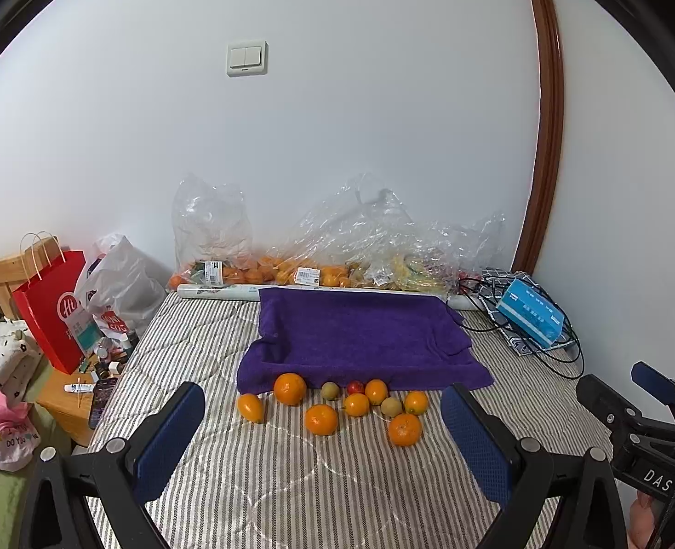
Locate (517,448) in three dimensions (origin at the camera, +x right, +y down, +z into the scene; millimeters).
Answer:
(56, 50, 61)

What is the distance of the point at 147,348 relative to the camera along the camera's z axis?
1.328 feet

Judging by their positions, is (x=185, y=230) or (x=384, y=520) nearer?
(x=384, y=520)

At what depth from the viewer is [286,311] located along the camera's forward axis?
51.0cm

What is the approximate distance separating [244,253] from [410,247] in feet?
1.215

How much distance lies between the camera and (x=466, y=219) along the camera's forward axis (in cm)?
70.1

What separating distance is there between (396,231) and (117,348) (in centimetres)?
76.4

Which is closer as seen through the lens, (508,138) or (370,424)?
(370,424)

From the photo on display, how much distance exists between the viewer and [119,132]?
0.481 meters

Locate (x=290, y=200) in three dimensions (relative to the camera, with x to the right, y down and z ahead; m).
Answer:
(-0.107, -0.172, 0.634)

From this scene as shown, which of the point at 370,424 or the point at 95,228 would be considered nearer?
the point at 370,424

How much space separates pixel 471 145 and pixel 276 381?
688 millimetres

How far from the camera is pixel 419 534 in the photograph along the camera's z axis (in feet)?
0.637

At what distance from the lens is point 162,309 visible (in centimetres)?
50.8

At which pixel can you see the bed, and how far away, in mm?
(309, 490), 241 mm

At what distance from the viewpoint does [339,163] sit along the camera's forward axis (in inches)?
23.99

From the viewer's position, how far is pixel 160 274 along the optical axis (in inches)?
26.44

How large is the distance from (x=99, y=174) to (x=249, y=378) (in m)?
0.677
